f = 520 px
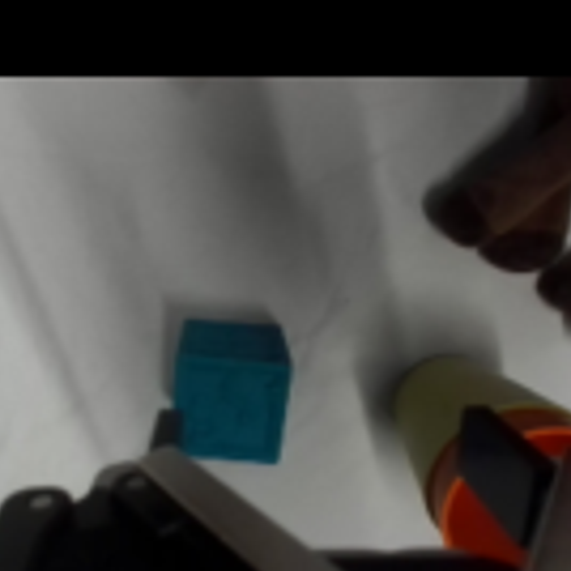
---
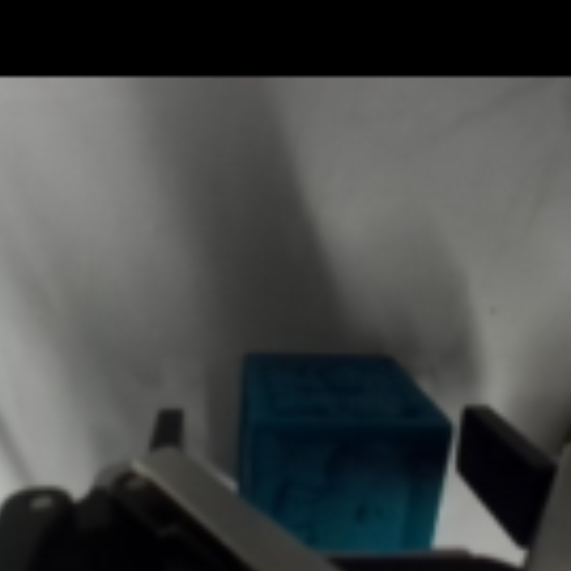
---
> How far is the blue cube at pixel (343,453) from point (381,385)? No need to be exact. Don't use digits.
thirty-one millimetres
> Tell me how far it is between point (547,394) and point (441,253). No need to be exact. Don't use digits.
seventy-one millimetres
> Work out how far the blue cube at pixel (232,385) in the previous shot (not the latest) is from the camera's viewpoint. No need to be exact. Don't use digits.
two hundred forty-two millimetres
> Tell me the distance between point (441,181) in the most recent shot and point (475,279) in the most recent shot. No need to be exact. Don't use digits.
thirty-six millimetres
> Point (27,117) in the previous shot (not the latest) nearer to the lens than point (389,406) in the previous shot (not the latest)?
yes
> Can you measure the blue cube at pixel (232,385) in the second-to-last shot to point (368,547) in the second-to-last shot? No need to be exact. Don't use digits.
one hundred seventy-seven millimetres
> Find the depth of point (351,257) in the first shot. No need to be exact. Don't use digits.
two hundred eighty-six millimetres
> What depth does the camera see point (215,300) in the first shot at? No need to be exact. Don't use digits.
two hundred eighty-two millimetres
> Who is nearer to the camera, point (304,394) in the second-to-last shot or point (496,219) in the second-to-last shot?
point (496,219) in the second-to-last shot
